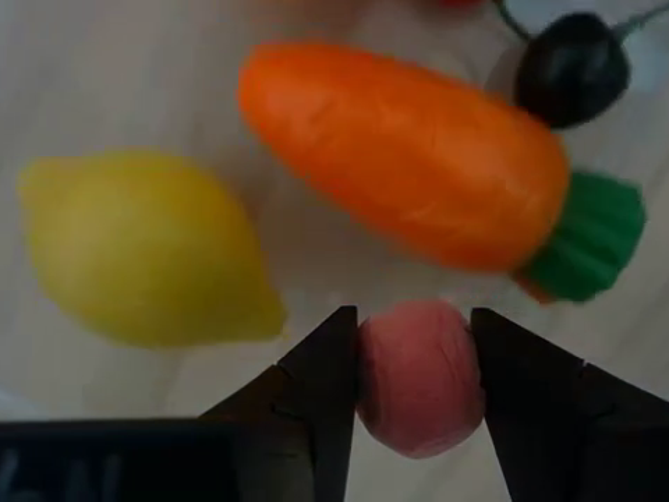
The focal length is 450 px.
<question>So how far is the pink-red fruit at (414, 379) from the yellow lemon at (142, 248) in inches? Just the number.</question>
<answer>2.2</answer>
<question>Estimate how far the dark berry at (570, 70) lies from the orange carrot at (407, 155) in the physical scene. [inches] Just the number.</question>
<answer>1.7</answer>
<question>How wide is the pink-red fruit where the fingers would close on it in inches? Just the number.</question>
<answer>0.9</answer>
